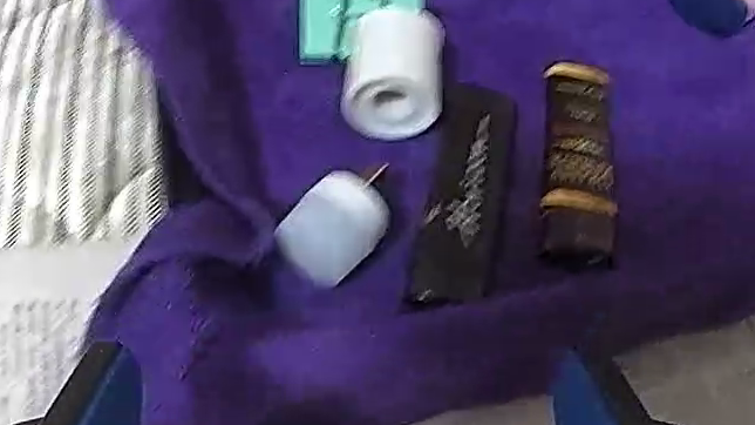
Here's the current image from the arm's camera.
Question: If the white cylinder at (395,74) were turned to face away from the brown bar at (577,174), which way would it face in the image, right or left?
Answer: left

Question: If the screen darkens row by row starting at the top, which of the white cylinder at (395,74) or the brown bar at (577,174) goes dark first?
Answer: the white cylinder

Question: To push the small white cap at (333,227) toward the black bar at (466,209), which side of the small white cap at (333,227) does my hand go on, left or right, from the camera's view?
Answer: left

